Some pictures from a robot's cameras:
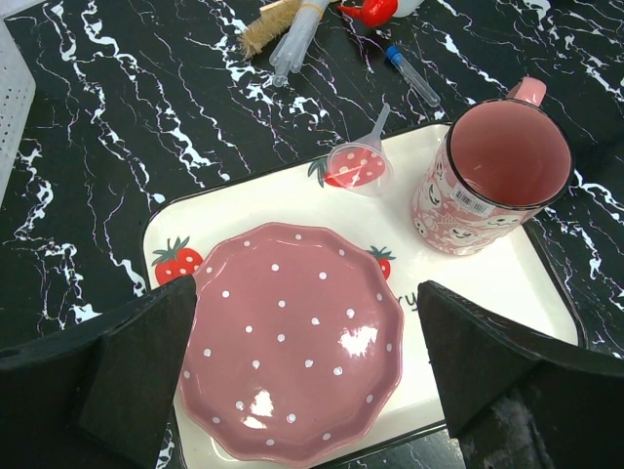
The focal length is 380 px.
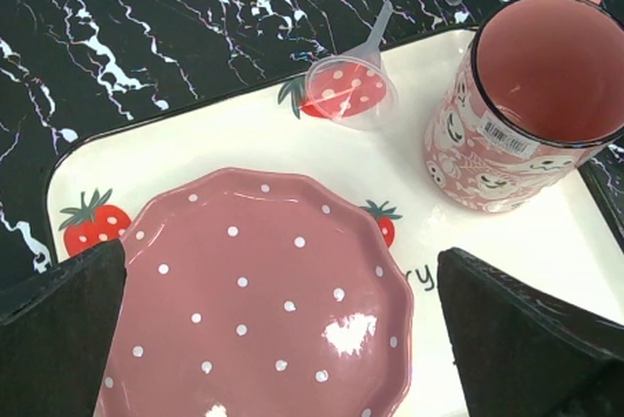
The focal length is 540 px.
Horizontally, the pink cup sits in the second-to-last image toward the right.
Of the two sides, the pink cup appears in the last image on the right.
